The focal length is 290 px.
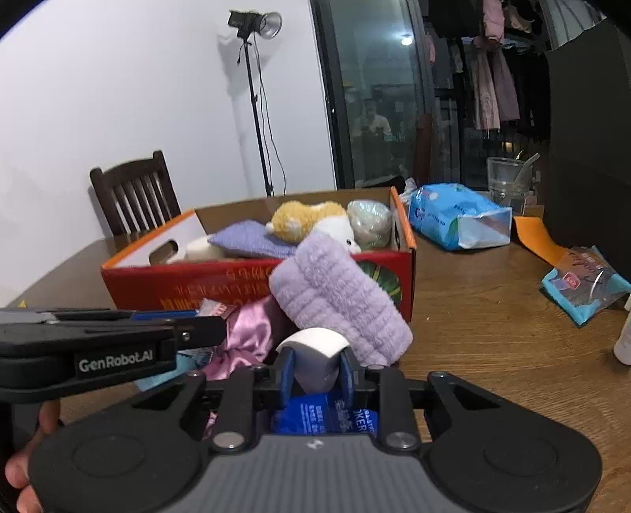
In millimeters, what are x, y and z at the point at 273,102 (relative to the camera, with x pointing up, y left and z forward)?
(1119, 262, 1531)

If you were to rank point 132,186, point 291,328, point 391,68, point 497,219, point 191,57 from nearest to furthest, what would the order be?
point 291,328
point 497,219
point 132,186
point 191,57
point 391,68

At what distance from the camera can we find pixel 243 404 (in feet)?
0.24

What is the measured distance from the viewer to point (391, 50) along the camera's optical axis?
137.3 centimetres

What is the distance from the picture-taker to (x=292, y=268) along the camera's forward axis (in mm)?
181

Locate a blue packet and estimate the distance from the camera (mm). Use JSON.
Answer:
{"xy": [327, 418], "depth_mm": 140}

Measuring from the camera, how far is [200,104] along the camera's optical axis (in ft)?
4.20

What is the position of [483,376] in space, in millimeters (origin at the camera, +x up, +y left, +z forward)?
(-63, -117, 174)

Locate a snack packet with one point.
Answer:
[584, 284]

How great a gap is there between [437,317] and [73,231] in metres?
0.99

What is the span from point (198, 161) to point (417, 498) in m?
1.59

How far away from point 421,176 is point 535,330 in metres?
1.34

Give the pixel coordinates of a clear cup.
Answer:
[507,178]

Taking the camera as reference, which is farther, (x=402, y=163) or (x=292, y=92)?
(x=402, y=163)

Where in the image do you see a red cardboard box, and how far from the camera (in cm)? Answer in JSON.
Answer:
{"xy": [129, 282], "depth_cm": 26.0}

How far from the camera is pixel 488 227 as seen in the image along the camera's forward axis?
12.79 inches

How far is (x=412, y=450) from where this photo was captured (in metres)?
0.05

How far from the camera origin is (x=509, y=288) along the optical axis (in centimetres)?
25.7

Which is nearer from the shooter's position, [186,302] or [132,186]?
[186,302]

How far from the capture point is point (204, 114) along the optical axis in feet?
4.35

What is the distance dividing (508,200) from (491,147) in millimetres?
3125

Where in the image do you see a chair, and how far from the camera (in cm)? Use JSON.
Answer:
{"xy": [133, 193], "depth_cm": 87.9}

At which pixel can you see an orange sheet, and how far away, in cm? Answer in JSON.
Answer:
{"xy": [536, 237], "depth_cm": 33.0}
